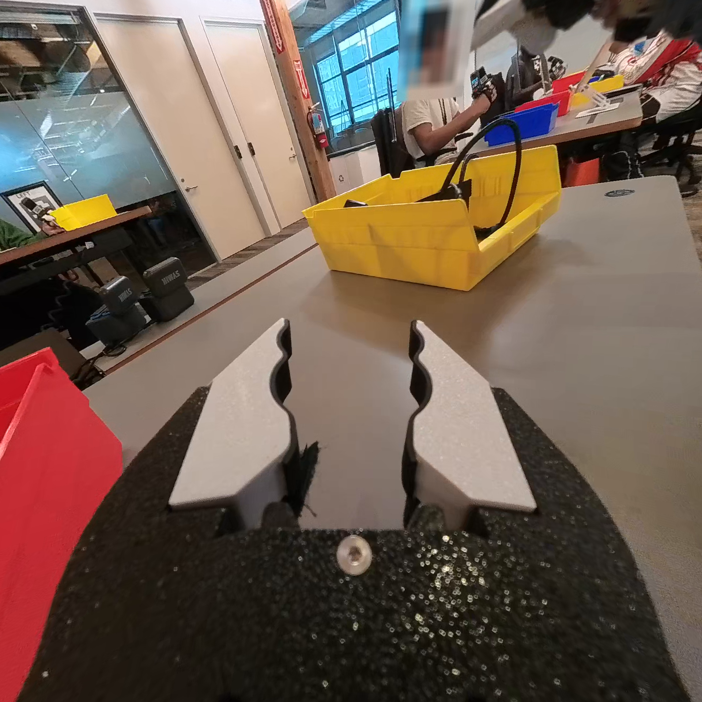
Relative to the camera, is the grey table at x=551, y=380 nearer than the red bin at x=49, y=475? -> no
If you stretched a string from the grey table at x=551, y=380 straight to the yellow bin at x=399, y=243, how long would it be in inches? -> ~9.0 inches
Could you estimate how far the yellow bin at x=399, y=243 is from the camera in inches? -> ~14.2 inches
